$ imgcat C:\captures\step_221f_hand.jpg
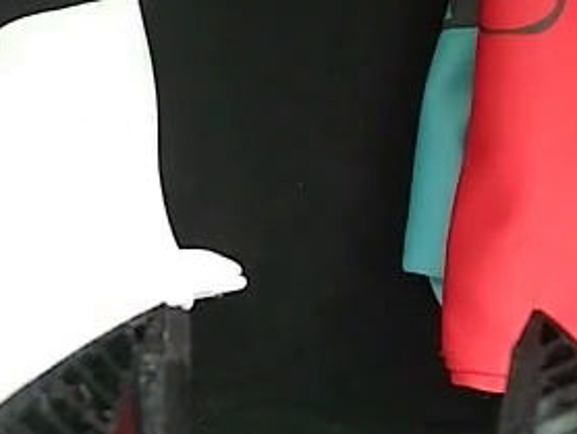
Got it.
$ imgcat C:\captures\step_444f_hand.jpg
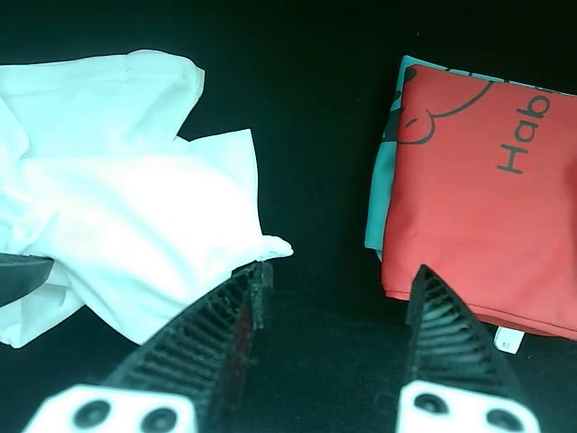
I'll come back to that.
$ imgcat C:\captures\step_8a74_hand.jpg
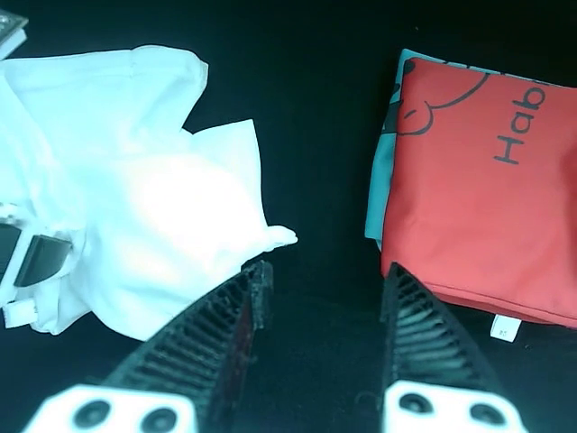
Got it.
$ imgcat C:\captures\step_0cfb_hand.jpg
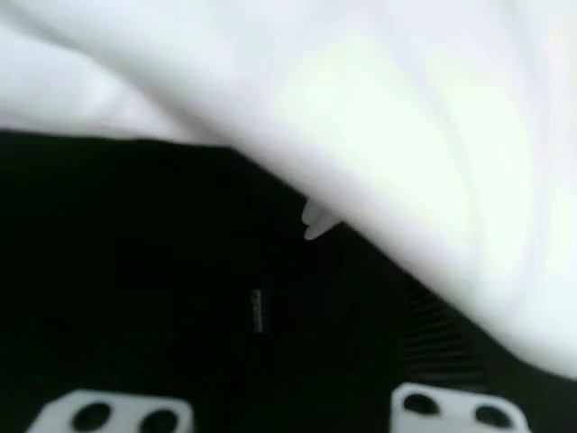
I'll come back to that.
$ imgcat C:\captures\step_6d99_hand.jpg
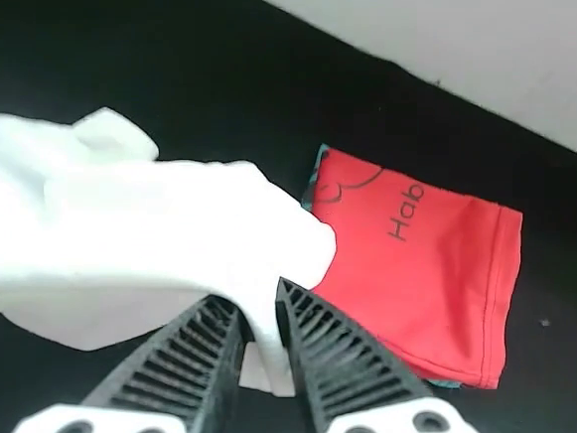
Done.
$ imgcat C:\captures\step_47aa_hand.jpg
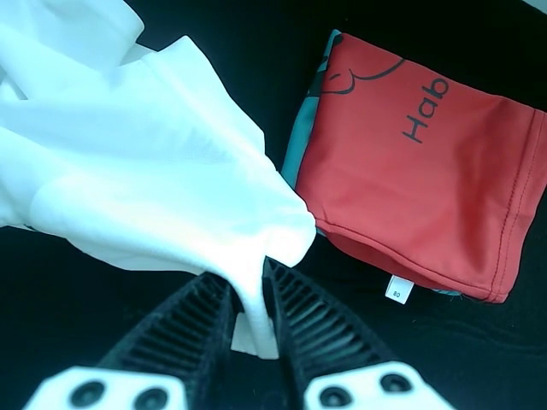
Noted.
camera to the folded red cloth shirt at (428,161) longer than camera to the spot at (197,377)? Yep
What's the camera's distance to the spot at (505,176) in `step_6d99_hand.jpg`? Around 44.1 centimeters
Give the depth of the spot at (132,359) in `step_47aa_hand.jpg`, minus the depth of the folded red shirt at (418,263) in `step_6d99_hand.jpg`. -26.2 centimeters
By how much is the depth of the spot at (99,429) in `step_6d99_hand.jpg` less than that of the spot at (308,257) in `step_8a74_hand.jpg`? 21.0 centimeters
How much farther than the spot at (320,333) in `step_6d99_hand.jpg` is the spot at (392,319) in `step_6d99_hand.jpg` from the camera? Around 20.6 centimeters
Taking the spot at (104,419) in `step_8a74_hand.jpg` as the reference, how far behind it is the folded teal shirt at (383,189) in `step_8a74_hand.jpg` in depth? Around 18.9 centimeters
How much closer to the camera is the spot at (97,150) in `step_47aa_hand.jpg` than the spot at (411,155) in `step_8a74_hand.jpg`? 8.1 centimeters
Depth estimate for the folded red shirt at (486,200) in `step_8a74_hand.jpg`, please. Around 24.9 centimeters
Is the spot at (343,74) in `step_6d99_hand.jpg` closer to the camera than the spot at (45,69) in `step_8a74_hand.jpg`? Nope
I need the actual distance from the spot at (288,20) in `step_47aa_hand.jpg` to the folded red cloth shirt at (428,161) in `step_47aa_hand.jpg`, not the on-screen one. Around 14.5 centimeters
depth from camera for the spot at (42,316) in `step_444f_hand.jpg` Around 26.4 centimeters
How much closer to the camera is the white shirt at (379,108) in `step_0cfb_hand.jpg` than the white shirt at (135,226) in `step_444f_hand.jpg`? 11.7 centimeters
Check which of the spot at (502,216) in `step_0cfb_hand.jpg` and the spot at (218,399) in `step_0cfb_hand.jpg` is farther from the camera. The spot at (502,216) in `step_0cfb_hand.jpg`
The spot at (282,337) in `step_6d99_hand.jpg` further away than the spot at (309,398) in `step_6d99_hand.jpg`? Yep
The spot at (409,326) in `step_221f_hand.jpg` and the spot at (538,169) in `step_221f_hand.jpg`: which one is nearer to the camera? The spot at (538,169) in `step_221f_hand.jpg`
